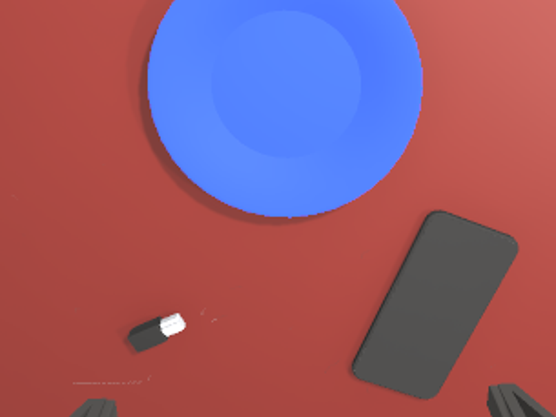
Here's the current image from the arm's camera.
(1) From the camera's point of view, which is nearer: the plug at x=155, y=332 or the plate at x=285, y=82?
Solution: the plate
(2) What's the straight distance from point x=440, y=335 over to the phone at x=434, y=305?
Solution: 2.9 cm
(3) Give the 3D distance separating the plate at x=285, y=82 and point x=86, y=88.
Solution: 13.3 cm
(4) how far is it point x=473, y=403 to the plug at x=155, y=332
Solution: 26.6 cm
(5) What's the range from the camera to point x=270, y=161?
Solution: 43.0 cm
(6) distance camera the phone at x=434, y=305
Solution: 47.0 cm
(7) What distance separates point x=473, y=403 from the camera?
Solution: 51.6 cm
